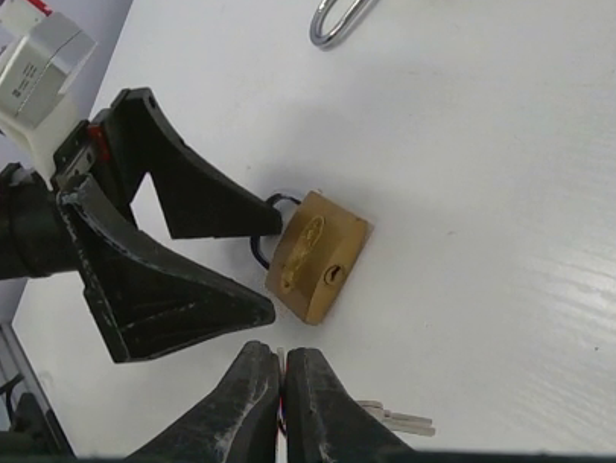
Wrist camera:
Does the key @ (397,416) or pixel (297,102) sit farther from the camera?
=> pixel (297,102)
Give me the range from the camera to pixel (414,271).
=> 30.6cm
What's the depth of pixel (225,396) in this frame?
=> 10.0cm
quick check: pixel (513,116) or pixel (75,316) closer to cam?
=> pixel (513,116)
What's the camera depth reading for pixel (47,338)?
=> 66.2cm
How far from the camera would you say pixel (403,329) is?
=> 29.9cm
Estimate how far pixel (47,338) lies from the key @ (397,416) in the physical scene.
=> 50.8cm
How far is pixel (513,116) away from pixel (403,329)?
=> 11.6cm
